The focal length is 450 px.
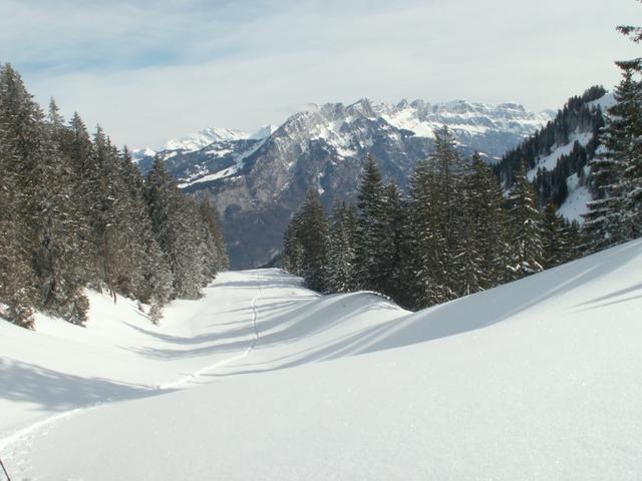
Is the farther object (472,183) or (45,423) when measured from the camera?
(472,183)

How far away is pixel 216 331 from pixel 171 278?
12606 millimetres

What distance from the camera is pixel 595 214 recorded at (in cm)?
2892

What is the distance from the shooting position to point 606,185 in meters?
26.4

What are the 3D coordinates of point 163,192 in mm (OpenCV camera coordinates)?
(-18403, -5550, 51938)

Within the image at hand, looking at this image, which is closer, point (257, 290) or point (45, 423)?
point (45, 423)

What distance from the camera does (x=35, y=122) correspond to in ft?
100

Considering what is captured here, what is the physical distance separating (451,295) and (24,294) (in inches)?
1016

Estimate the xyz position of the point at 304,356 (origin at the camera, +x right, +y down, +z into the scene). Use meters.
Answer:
(-0.77, 5.38, 20.72)

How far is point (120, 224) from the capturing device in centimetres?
3975

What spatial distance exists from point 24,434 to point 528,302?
42.6 ft

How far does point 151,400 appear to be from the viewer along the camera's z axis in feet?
31.6

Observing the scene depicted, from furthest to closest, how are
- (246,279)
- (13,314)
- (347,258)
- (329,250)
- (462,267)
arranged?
(246,279) > (329,250) > (347,258) > (462,267) > (13,314)

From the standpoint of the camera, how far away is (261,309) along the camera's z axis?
146 feet

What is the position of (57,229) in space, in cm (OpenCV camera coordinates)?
(-1652, -66, 2797)

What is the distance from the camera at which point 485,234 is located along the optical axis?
33344 mm

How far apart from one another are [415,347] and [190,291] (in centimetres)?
4775

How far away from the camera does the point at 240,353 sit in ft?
85.9

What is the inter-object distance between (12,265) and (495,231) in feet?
98.2

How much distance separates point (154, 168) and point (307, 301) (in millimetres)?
24410

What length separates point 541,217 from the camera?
1286 inches

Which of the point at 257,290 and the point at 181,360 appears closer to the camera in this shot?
the point at 181,360

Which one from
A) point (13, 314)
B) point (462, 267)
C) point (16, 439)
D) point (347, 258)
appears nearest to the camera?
point (16, 439)
